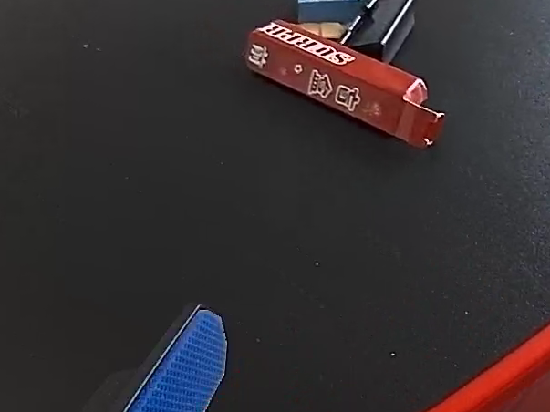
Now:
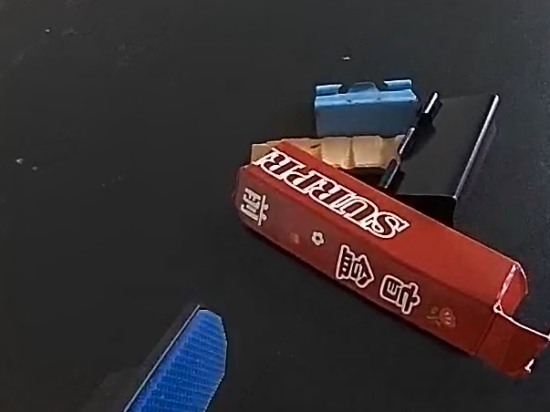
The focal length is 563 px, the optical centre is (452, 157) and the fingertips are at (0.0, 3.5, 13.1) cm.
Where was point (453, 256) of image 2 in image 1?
[380, 74]
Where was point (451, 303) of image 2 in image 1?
[378, 99]
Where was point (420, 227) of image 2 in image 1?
[361, 60]
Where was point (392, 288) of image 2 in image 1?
[343, 94]
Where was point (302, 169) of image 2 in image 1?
[289, 32]
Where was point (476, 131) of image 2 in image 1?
[398, 12]
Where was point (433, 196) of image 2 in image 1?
[369, 43]
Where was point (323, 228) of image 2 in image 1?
[301, 61]
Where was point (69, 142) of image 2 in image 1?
[122, 34]
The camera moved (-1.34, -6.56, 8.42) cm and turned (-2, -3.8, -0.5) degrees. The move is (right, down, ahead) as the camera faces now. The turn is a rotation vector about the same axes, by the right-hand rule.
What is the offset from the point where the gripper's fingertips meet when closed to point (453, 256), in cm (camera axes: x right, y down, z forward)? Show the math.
In image 1: (380, 74)
Lens distortion: small
With the camera's turn undone = (380, 74) rotated by (2, 3.8, 0.5) degrees = (418, 54)
Parallax in y = 54 - 256 = -202 px
Pixels from centre = 54 - 157 = -103 px
Depth = (focal length * move down - pixels from centre * move ahead) / parallax = (563 * (-6.56) - (-103) * 8.42) / (-202) = (-3693.28 - (-867.26)) / (-202) = -2826.02 / (-202) = 14.0 cm
Right of the camera = (x - centre x) * depth / focal length = (453 - 452) * 14.0 / 563 = 0.0 cm
Down from the camera = (y - centre y) * depth / focal length = (256 - 157) * 14.0 / 563 = 2.5 cm
Offset = (right, down, depth) - fingertips = (0.0, 2.5, 14.0) - (0.0, 3.5, 13.1) = (0.0, -1.0, 0.9) cm
Would the fingertips close on that exact spot? maybe
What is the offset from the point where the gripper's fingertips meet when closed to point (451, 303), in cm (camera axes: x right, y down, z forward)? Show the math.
In image 1: (378, 99)
Lens distortion: small
With the camera's turn undone = (378, 99) rotated by (2, 3.8, 0.5) degrees = (416, 79)
Parallax in y = 79 - 303 = -224 px
Pixels from centre = 79 - 157 = -78 px
Depth = (focal length * move down - pixels from centre * move ahead) / parallax = (563 * (-6.56) - (-78) * 8.42) / (-224) = (-3693.28 - (-656.76)) / (-224) = -3036.52 / (-224) = 13.6 cm
Right of the camera = (x - centre x) * depth / focal length = (451 - 452) * 13.6 / 563 = 0.0 cm
Down from the camera = (y - centre y) * depth / focal length = (303 - 157) * 13.6 / 563 = 3.5 cm
Offset = (right, down, depth) - fingertips = (0.0, 3.5, 13.6) - (0.0, 3.5, 13.1) = (0.0, 0.0, 0.5) cm
Would the fingertips close on that exact spot? yes
